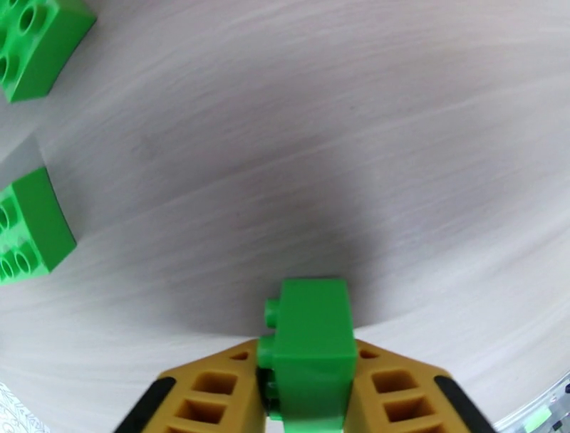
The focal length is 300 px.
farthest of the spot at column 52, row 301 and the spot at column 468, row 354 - The spot at column 468, row 354
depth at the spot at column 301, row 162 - 75mm
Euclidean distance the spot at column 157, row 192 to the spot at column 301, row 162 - 39mm
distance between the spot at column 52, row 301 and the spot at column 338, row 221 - 122mm
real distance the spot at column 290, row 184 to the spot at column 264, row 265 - 25mm
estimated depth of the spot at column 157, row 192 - 75mm
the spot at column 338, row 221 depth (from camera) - 81mm
